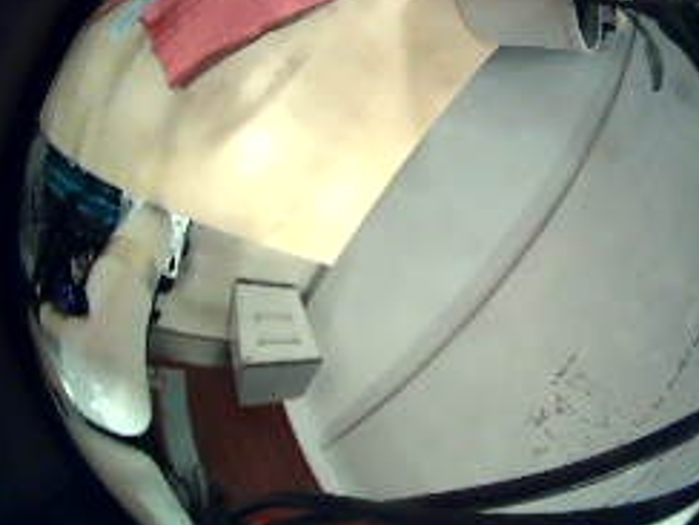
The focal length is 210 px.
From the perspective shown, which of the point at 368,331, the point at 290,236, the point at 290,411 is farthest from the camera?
the point at 290,411

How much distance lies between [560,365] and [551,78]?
1133 millimetres

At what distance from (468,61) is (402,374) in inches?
39.95

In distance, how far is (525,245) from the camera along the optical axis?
530 mm

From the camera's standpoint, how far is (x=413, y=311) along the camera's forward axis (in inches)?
32.67

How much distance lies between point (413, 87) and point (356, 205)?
0.233 m

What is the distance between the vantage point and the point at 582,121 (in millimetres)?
354

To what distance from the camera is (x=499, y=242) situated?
0.598 m

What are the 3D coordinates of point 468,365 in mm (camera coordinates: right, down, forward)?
(372, 358, 608)

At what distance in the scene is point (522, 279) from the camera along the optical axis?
515 millimetres

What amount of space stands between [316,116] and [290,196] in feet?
0.422

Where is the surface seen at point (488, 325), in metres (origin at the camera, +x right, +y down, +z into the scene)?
(0.429, 0.216, 0.581)

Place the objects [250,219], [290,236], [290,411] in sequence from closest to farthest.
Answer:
[250,219] < [290,236] < [290,411]

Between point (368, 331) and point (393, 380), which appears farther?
point (368, 331)

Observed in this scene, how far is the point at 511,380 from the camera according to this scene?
0.489 metres

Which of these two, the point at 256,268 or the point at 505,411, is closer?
the point at 505,411

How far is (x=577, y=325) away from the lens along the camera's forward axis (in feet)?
1.199

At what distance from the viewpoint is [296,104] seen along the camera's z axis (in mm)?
252

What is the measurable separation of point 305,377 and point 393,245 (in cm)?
86.1

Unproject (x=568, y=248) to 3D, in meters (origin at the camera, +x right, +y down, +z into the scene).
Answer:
(0.624, -0.023, 0.411)

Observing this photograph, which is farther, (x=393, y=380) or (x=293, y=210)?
(x=393, y=380)

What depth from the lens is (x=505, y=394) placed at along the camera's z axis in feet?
1.612

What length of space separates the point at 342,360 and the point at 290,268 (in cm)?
64.6
